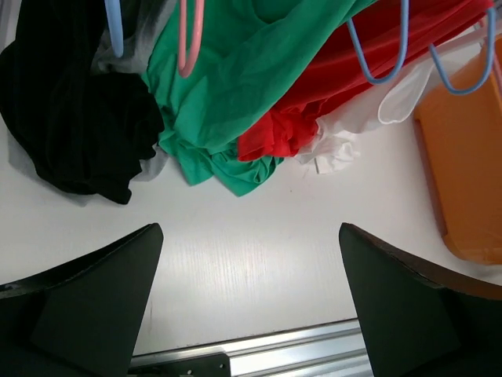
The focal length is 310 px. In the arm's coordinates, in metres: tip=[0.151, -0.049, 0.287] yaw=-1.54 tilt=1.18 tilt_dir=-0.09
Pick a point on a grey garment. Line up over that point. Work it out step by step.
Grey garment: at (145, 17)
Where the gripper would land: (189, 262)
Offset right in the picture ≈ -0.071 m
Offset up in the picture ≈ 0.199 m
Picture right, in the arm's axes = (cos(yaw), sin(yaw)) = (cos(-1.54), sin(-1.54)) = (0.031, -1.000)
Picture up, in the arm's axes = (-sin(yaw), cos(yaw)) = (1.000, 0.031)
Move = offset right · picture right + offset up · picture up = -0.071 · (0.031, -1.000) + 0.199 · (1.000, 0.031) = (0.197, 0.077) m
Target = tip + move = (0.151, -0.049) + (0.197, 0.077) = (0.348, 0.028) m
Length of the move = √(0.197² + 0.077²) = 0.212 m
Already lined up (within 0.02 m)? 0.212 ≥ 0.02, so no
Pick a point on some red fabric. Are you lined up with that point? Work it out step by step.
Red fabric: at (332, 78)
Where the gripper would land: (189, 262)
Offset right in the picture ≈ 0.123 m
Offset up in the picture ≈ 0.186 m
Picture right, in the arm's axes = (cos(yaw), sin(yaw)) = (cos(-1.54), sin(-1.54)) = (0.031, -1.000)
Picture up, in the arm's axes = (-sin(yaw), cos(yaw)) = (1.000, 0.031)
Move = offset right · picture right + offset up · picture up = 0.123 · (0.031, -1.000) + 0.186 · (1.000, 0.031) = (0.190, -0.117) m
Target = tip + move = (0.151, -0.049) + (0.190, -0.117) = (0.341, -0.166) m
Length of the move = √(0.190² + (-0.117)²) = 0.223 m
Lined up (within 0.02 m)? 0.223 ≥ 0.02, so no
